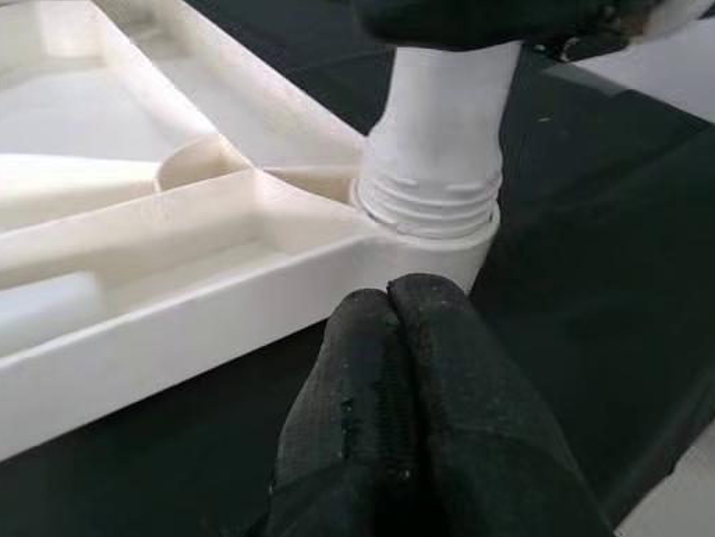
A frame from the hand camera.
Query: With the spot at pixel 487,370 as zero, what's the depth of the spot at pixel 109,91 (mm)? Format: JSON
Result: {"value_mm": 242}
Query: With the spot at pixel 303,283 as zero, what's the depth of the spot at pixel 625,130 (mm)? Format: JSON
Result: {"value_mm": 172}
Query: Along the viewing direction, how far away is the spot at pixel 229,172 (mm)? Format: JSON
Result: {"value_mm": 222}
Query: Estimate how far from the lens the spot at pixel 654,375 is. [mm] Format: JSON
Result: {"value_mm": 211}
